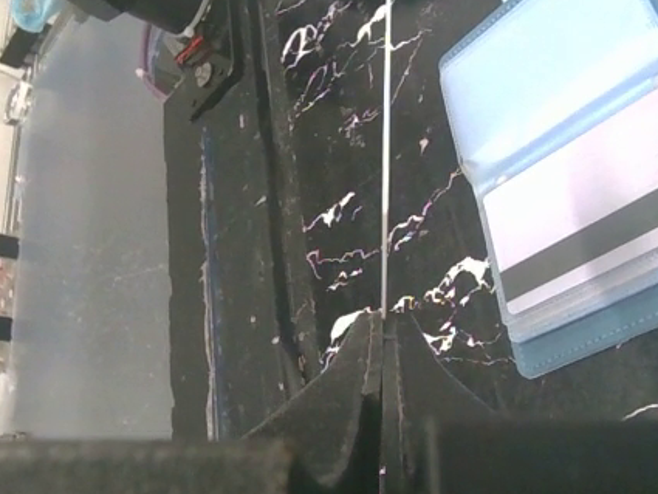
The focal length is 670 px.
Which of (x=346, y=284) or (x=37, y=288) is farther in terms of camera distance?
(x=37, y=288)

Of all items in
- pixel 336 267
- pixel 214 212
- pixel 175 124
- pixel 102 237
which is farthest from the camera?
pixel 102 237

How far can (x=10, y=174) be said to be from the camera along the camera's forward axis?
0.996m

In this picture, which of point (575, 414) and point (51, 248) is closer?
point (575, 414)

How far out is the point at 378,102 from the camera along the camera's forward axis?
357mm

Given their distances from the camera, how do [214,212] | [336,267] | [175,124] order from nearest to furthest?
[336,267], [214,212], [175,124]

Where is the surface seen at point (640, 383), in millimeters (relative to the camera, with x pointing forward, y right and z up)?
(213, 103, -45)

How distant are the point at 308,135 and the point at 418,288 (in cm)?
14.3

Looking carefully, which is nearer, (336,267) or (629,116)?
(629,116)

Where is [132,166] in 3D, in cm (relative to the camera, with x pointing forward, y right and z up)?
(61.9, -17.4, 7.2)

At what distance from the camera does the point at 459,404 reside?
88mm

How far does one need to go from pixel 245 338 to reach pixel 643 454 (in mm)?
390

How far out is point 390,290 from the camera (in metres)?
0.319

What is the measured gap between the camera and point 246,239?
43.9 cm

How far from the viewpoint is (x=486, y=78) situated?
28.1 centimetres

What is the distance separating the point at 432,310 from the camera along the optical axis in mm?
294

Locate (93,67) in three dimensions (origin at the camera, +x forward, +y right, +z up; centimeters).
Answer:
(78.5, -26.4, 20.4)

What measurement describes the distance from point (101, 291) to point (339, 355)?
21.25 inches

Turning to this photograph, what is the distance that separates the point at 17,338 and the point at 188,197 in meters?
0.386

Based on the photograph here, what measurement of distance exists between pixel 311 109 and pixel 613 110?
210mm

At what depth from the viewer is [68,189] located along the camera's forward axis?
0.752 meters

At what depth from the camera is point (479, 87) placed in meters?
0.283

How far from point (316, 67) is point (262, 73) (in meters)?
0.067
